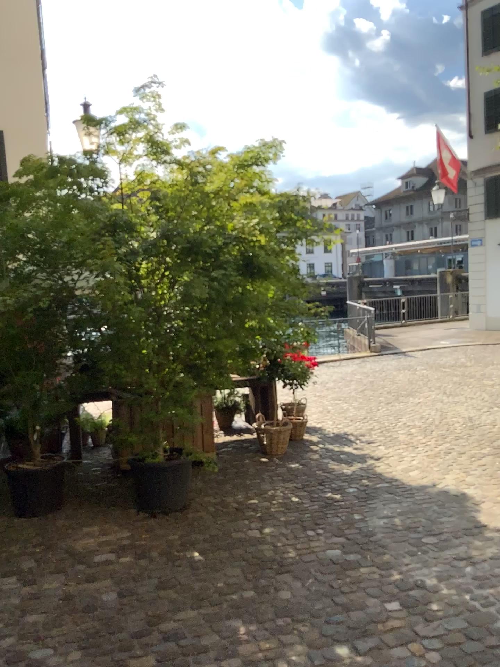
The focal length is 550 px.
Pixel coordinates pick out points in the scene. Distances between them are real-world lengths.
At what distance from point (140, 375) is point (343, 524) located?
6.02 feet

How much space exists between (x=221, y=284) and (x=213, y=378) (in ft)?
2.76

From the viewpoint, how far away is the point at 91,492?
4.85 m

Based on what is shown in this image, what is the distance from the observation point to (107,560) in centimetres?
345

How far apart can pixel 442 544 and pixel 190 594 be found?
1593mm

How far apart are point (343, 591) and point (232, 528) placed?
1.12 m

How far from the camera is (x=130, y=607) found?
2.88 meters

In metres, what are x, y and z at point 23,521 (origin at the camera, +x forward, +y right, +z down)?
(4.21, -1.73, 1.44)

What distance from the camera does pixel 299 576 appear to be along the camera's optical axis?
3.14 m

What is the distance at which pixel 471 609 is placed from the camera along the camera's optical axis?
271 centimetres

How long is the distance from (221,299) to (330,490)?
1.88 meters

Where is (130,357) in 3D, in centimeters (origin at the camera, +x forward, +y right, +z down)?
(412, -90, 19)

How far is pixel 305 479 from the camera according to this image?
16.2 feet

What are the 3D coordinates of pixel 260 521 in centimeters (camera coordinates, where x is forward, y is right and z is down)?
(399, 7, 136)

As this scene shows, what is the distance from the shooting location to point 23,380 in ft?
13.9

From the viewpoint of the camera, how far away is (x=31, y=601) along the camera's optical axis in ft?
9.71

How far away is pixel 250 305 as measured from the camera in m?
4.08
